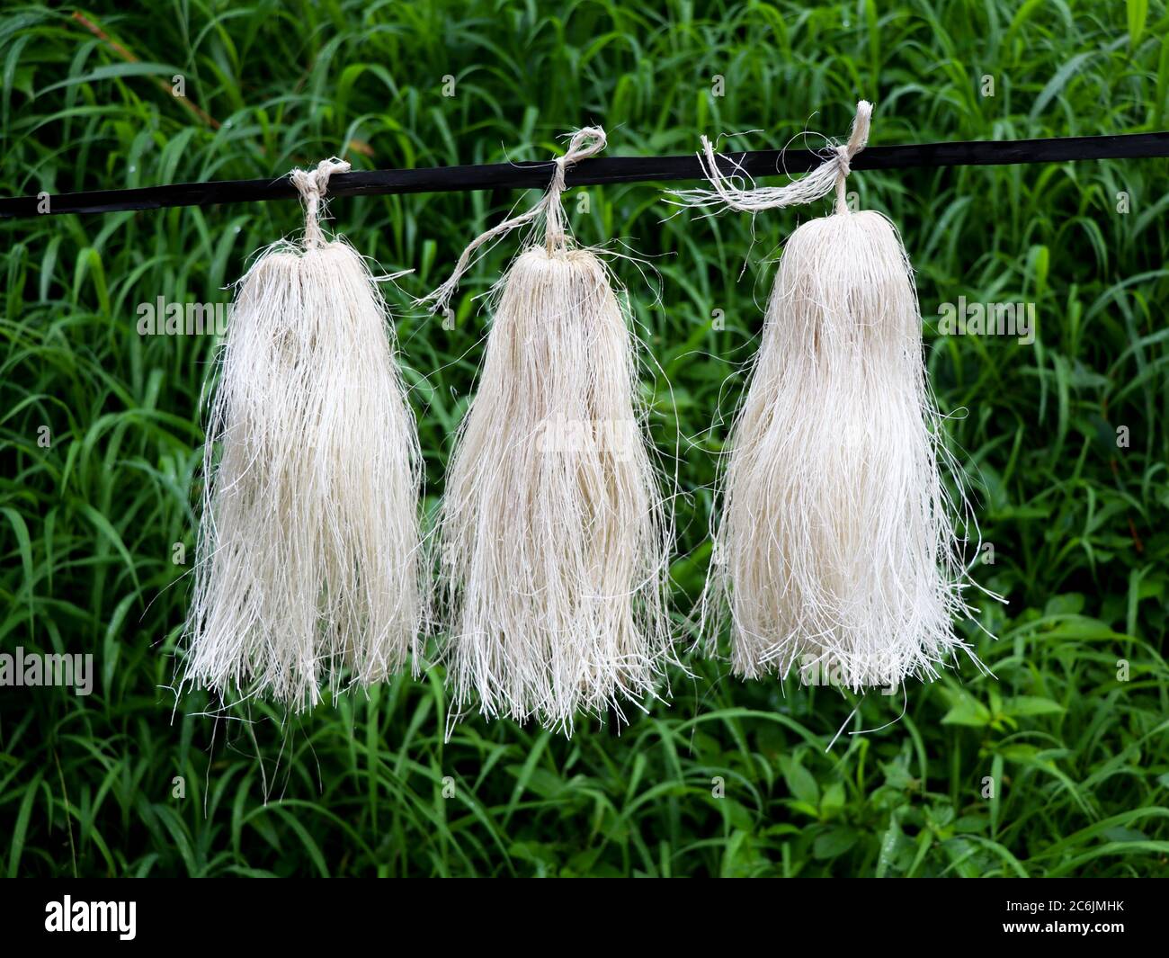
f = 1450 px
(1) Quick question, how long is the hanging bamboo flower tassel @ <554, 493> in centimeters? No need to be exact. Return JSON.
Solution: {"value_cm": 36}
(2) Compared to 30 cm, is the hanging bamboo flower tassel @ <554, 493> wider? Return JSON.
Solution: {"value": false}
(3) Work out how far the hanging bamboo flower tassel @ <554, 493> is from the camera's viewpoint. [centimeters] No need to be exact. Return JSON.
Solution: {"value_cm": 88}
